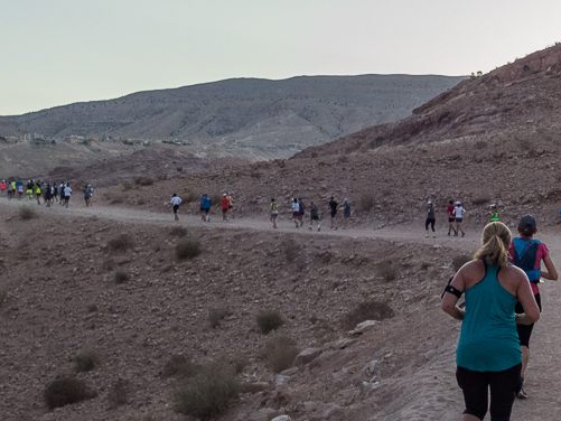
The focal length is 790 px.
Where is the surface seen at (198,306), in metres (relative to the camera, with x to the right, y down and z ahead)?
(-2.43, 2.96, 25.05)

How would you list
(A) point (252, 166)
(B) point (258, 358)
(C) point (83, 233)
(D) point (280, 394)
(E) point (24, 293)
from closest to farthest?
(D) point (280, 394) < (B) point (258, 358) < (E) point (24, 293) < (C) point (83, 233) < (A) point (252, 166)

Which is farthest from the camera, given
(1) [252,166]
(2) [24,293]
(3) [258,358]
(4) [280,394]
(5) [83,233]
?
(1) [252,166]

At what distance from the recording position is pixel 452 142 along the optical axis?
42.3m

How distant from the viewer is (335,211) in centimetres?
3317

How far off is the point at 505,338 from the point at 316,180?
3512cm

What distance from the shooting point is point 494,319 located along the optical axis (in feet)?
17.9

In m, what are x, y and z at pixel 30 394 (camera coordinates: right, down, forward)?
(-6.13, 4.60, 20.88)

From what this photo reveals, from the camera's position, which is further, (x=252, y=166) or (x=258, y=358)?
(x=252, y=166)

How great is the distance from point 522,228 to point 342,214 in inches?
1120

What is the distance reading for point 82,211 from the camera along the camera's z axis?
42812 mm

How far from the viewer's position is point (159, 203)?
146 feet

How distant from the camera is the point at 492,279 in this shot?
216 inches

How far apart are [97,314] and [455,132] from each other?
32.3 m

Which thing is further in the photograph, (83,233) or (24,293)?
(83,233)

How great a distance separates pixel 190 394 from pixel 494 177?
24225 millimetres

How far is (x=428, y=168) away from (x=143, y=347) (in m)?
19.5

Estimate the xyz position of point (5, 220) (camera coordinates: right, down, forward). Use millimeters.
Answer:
(-12339, 411, 38096)

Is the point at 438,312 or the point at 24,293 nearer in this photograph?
the point at 438,312

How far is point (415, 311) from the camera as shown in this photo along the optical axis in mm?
15358

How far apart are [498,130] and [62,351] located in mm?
31111

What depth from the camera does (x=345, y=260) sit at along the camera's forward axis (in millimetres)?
24846

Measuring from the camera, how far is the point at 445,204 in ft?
109
